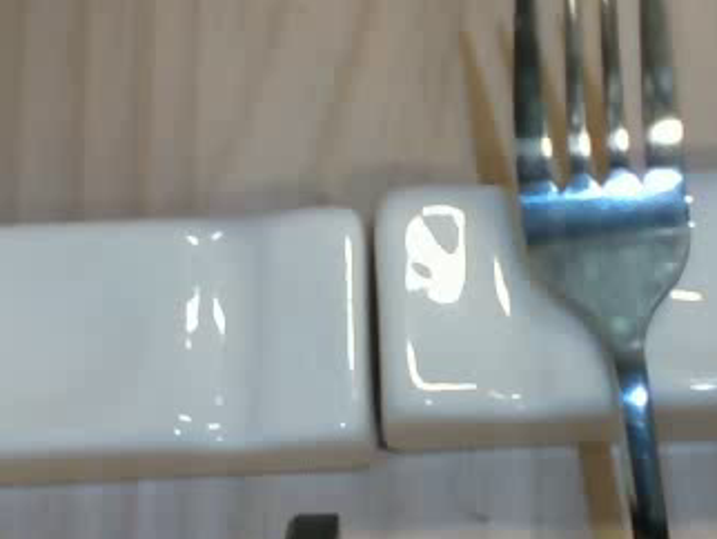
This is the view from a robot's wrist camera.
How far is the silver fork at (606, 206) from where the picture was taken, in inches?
Approx. 8.4 in
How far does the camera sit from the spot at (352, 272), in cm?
Approx. 22.6 cm
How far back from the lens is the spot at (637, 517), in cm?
Approx. 21.6 cm
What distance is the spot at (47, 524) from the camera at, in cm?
Approx. 23.8 cm
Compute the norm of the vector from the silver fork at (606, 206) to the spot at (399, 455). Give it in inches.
Approx. 2.3 in
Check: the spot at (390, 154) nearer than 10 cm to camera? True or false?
False
